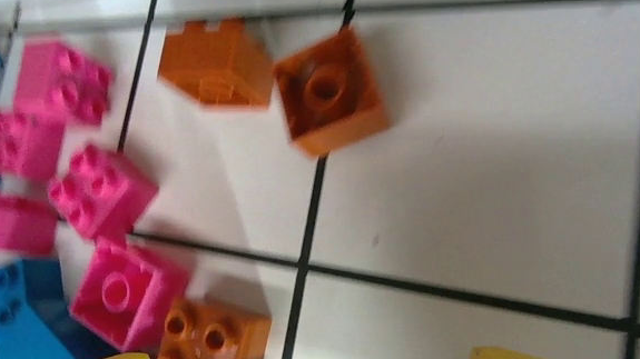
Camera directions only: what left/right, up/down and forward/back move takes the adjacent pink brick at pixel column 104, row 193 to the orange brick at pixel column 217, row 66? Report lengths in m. Right by 0.049 m, up by 0.043 m, back by 0.022 m
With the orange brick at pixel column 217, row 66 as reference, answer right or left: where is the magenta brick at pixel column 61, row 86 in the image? Left
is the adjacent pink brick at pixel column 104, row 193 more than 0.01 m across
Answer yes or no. Yes
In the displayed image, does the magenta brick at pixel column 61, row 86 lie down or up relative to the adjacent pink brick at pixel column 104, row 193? Up
